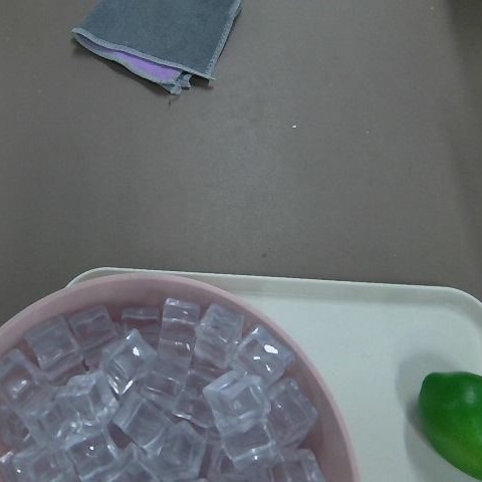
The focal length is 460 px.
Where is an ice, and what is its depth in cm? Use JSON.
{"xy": [262, 355], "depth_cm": 23.5}
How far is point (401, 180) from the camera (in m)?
0.38
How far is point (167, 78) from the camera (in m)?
0.41
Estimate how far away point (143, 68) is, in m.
0.42
